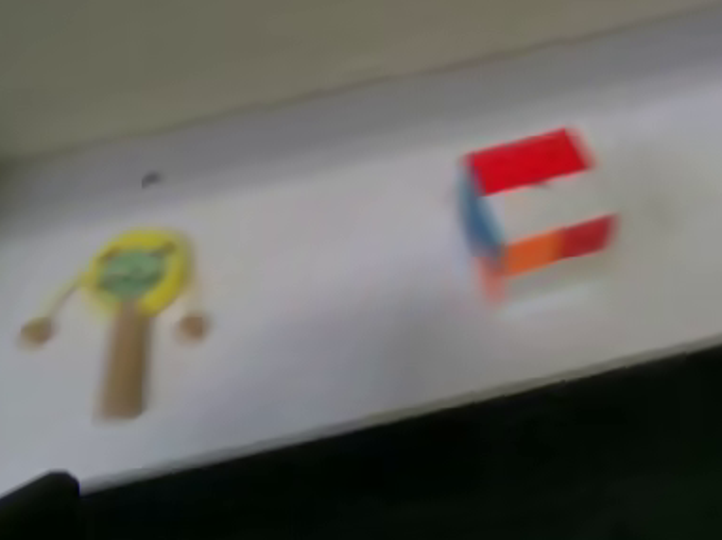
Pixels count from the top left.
lens-to-small wooden rattle at (138,276) distance (cm) = 30.9
left/right shift for the small wooden rattle at (138,276) (cm) = left by 12.5
